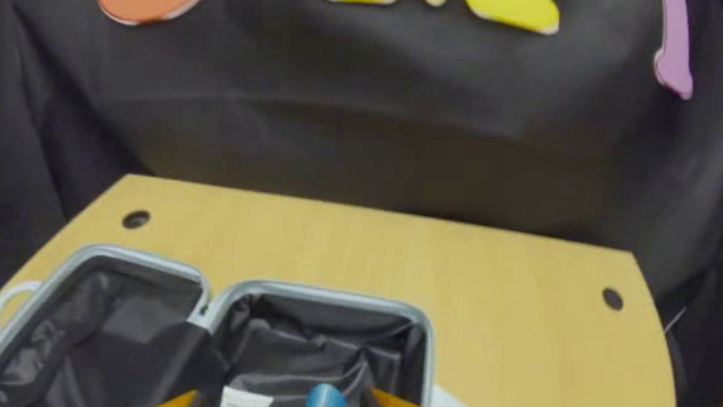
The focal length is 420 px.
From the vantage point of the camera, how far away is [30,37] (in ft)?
2.084

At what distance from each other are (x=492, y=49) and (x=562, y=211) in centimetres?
34.2

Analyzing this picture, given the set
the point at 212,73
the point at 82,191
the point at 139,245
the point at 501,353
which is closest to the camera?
the point at 501,353

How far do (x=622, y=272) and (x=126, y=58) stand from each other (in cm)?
103.3

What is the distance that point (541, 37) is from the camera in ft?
1.641

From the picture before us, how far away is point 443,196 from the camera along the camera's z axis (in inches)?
27.39

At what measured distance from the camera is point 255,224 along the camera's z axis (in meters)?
0.627

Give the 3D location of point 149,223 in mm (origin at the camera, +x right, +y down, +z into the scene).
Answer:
(-362, 37, 614)

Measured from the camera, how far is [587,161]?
0.598 m

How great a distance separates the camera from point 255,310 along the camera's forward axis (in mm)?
423

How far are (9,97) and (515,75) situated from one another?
1045 millimetres

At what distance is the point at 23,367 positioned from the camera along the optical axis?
0.293m

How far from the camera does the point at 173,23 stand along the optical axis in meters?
0.607

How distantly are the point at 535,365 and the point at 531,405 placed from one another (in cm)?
6.0

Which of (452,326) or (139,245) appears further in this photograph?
(139,245)

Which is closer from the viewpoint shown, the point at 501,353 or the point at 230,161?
the point at 501,353

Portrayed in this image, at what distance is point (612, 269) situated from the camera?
1.849 feet

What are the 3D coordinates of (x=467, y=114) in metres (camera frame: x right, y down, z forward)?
(0.169, -0.156, 0.596)

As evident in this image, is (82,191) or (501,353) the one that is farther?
(82,191)

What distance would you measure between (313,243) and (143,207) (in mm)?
342

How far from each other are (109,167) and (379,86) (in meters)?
0.704

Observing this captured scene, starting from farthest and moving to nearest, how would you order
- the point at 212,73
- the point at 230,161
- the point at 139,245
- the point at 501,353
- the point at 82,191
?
the point at 82,191, the point at 230,161, the point at 212,73, the point at 139,245, the point at 501,353

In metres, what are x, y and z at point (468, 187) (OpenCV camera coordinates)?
(0.187, -0.031, 0.674)
